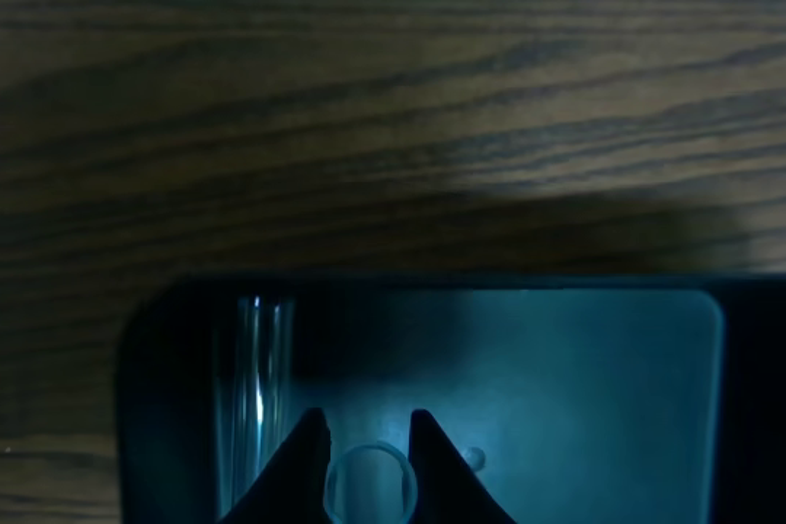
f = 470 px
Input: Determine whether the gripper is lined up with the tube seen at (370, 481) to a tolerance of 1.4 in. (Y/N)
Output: N
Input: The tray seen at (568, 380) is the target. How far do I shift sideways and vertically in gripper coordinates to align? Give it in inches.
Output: right 2.6 in / down 1.2 in
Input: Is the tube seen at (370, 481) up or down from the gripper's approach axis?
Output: down
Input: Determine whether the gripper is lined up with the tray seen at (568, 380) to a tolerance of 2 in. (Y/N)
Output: N
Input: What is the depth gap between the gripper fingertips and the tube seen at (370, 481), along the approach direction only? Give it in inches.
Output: ~1.4 in
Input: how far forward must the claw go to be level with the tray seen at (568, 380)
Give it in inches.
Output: ~2.1 in
